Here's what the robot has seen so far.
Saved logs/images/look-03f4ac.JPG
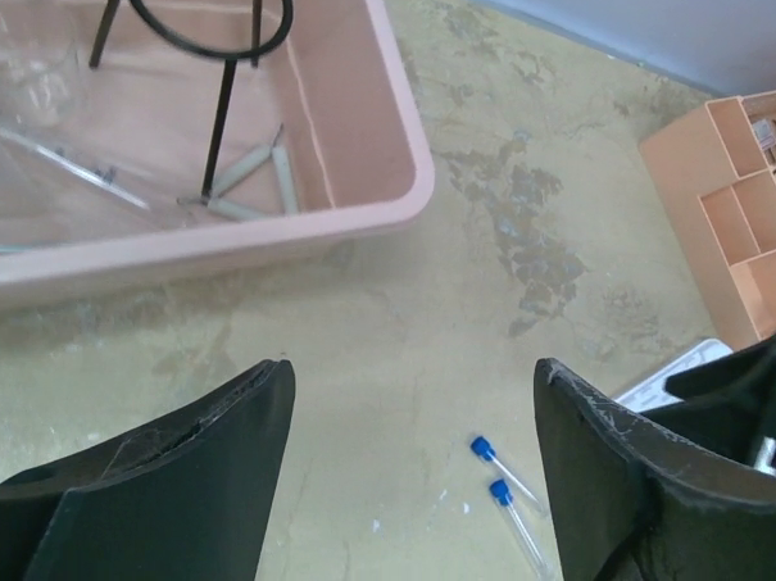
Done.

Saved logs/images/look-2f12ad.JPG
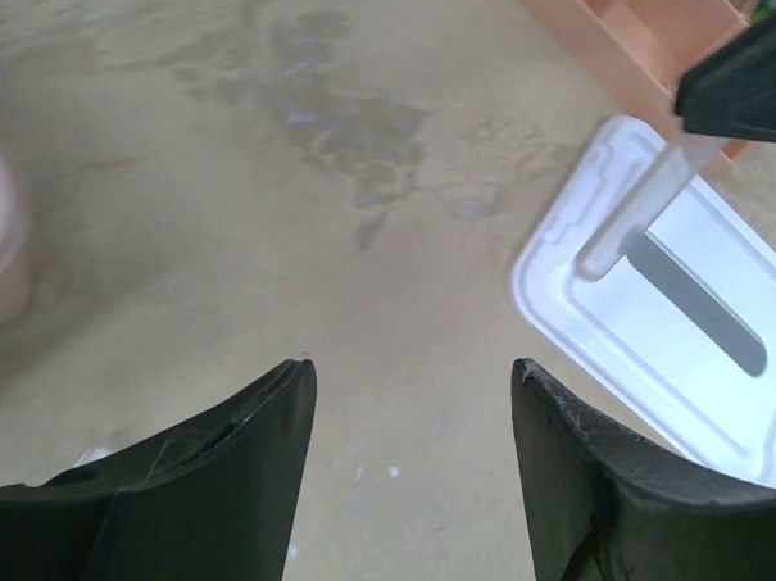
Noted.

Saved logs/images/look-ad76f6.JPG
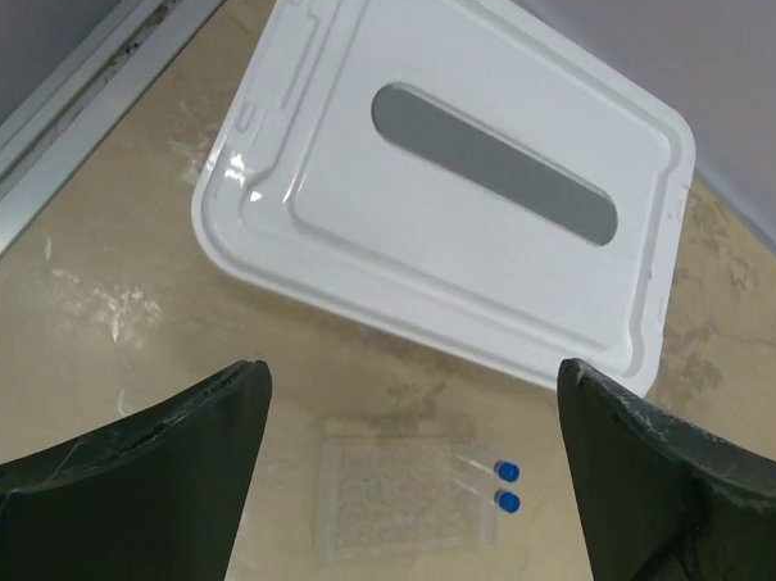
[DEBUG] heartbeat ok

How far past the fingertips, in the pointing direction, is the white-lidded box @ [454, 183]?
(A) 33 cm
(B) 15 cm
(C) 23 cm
B
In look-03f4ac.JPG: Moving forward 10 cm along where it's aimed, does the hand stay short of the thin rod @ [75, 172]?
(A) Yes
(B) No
A
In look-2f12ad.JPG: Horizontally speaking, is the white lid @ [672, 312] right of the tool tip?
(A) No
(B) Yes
B
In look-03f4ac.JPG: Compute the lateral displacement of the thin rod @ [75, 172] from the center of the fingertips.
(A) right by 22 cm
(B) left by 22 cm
B
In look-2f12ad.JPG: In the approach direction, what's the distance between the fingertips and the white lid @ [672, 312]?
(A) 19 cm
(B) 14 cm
A
